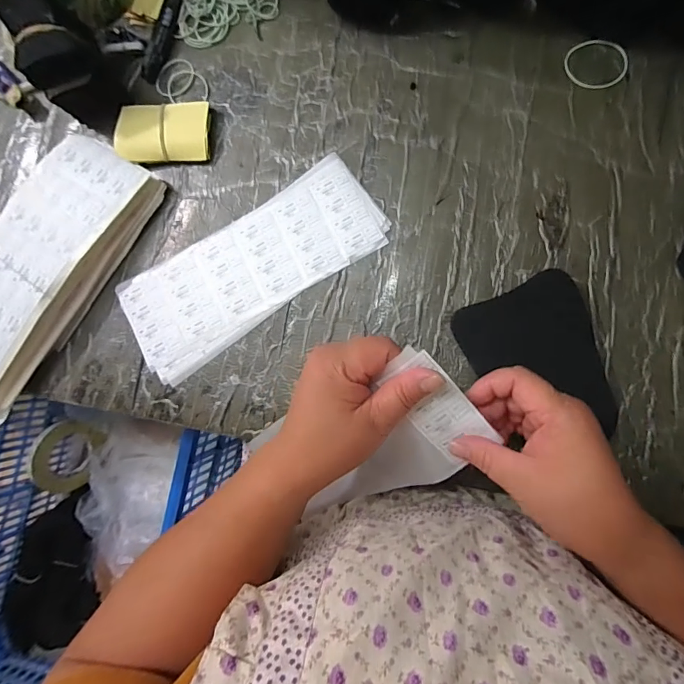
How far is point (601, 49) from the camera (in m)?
0.401
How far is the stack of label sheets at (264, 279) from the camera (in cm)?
40.8
